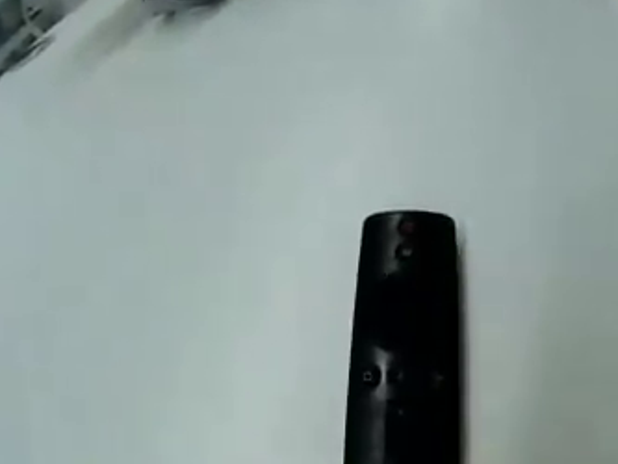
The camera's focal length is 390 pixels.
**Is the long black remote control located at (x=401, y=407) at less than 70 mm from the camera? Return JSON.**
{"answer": false}

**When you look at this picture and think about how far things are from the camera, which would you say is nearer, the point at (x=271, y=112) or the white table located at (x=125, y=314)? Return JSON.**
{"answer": "white table located at (x=125, y=314)"}

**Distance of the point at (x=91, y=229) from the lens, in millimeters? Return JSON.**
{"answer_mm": 224}

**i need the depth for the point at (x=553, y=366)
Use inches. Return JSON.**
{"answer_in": 4.8}

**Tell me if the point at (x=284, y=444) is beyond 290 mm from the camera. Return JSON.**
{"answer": false}

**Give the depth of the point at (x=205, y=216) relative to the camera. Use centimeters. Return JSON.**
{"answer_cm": 20.1}

